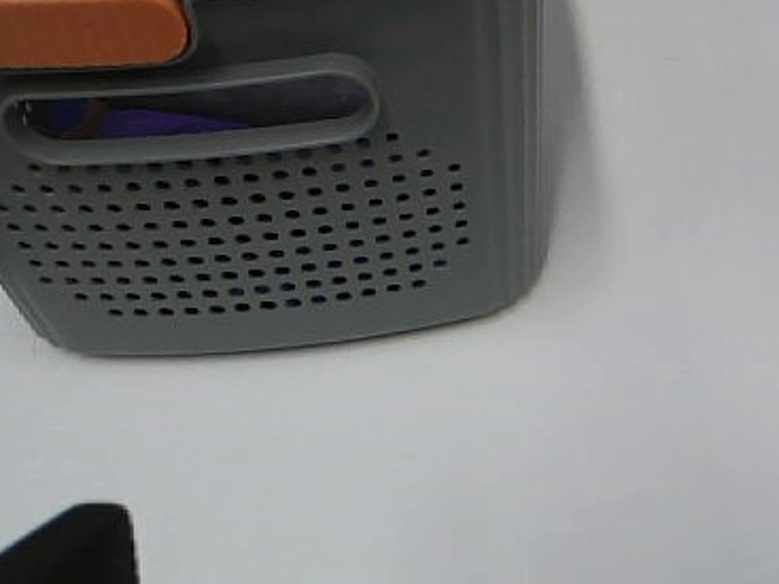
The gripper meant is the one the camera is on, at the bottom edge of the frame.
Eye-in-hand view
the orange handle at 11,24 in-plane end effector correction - left 14 centimeters, then up 4 centimeters
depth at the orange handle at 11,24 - 31 centimeters
